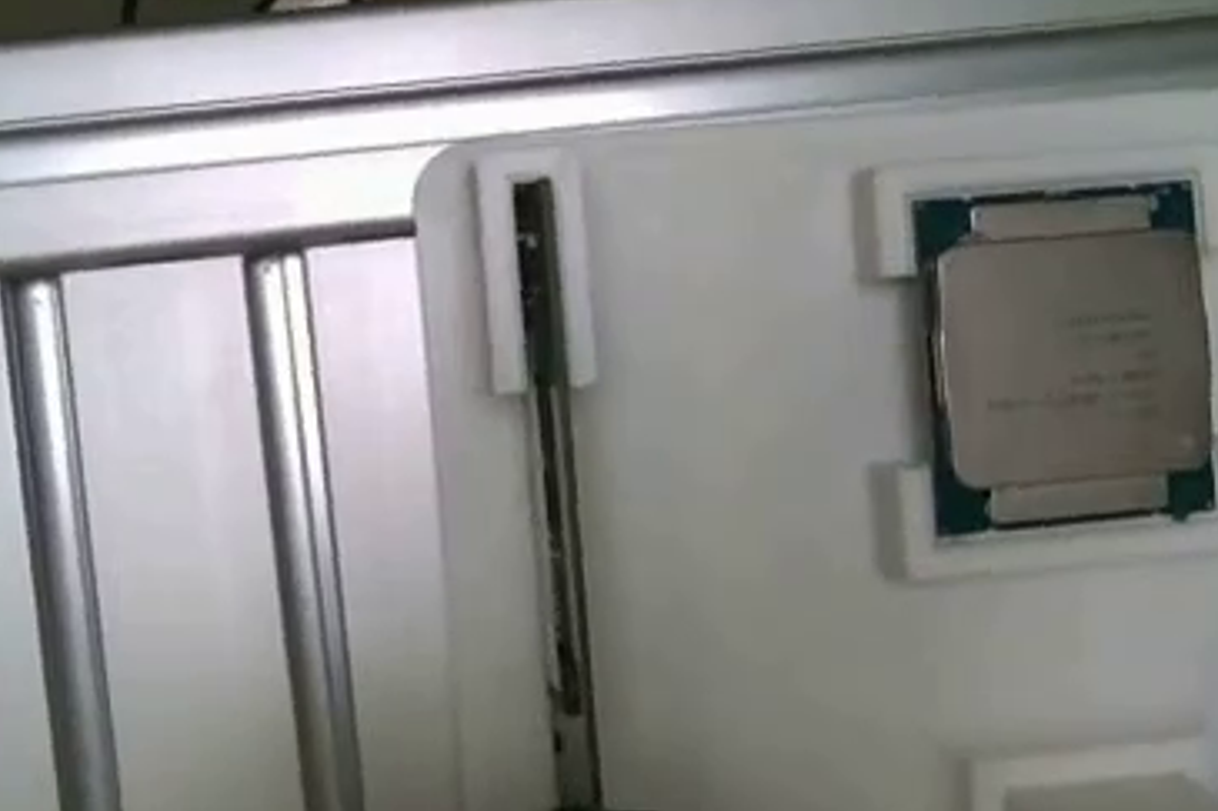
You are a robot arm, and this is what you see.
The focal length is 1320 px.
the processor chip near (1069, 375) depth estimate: 20.1 centimetres.
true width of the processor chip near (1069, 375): 4.4 centimetres.
